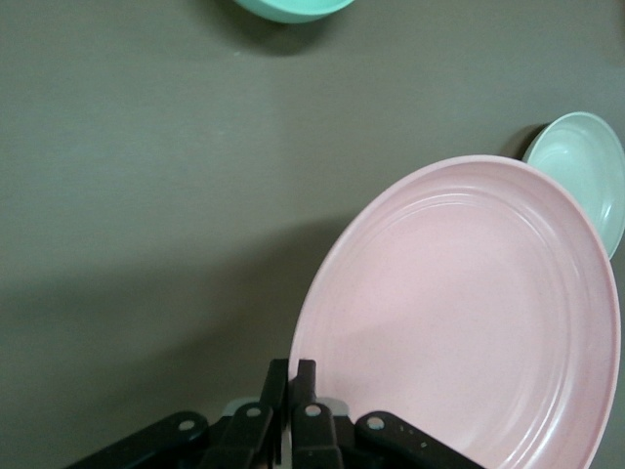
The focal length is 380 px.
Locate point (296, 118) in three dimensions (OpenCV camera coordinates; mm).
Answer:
(-16, -98, 309)

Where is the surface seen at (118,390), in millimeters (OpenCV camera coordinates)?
(-141, 108, 268)

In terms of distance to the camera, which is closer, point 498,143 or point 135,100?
point 135,100

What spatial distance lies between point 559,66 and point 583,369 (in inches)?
14.93

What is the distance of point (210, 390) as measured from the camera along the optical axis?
0.295 meters

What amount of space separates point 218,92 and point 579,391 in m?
0.301

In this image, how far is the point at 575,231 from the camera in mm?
198

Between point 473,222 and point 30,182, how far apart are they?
268 millimetres

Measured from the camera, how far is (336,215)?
13.00 inches

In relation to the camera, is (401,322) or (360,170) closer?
(401,322)

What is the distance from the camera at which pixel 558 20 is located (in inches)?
16.89

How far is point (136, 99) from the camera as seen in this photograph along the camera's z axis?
0.853ft

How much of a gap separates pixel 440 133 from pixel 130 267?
301mm

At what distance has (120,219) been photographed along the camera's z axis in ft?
0.857

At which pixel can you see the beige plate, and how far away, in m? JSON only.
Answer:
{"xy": [586, 167], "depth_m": 0.455}

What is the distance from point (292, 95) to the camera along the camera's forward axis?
306 millimetres

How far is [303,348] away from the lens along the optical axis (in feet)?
0.524

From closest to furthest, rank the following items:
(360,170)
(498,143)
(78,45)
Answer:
(78,45) < (360,170) < (498,143)
